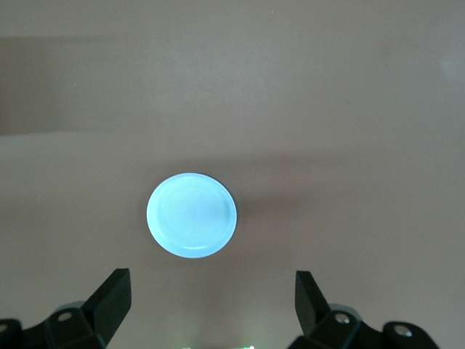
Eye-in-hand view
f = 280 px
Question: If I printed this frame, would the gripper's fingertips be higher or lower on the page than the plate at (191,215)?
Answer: The gripper's fingertips are lower in the frame.

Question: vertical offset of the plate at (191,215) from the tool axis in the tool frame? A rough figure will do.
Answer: Move 7 cm down.

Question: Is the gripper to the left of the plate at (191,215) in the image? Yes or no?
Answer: No

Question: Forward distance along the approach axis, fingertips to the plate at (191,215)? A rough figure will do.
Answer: Roughly 42 cm ahead of the tips.

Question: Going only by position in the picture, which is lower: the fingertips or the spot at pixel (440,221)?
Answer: In the picture, the fingertips appear lower than the spot at pixel (440,221).

